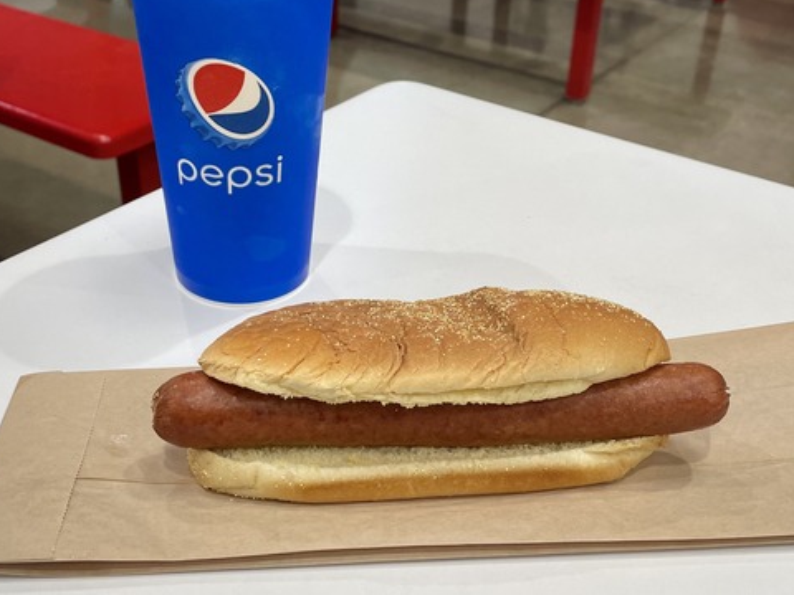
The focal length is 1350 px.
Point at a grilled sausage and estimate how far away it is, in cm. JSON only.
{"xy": [440, 423], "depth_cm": 43.7}
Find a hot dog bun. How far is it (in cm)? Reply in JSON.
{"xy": [412, 470], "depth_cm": 44.5}
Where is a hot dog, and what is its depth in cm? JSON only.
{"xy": [430, 397], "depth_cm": 43.4}
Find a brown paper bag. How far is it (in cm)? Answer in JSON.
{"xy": [679, 495], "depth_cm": 44.8}
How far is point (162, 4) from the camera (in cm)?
47.4
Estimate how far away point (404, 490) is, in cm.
44.3
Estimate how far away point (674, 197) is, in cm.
64.6
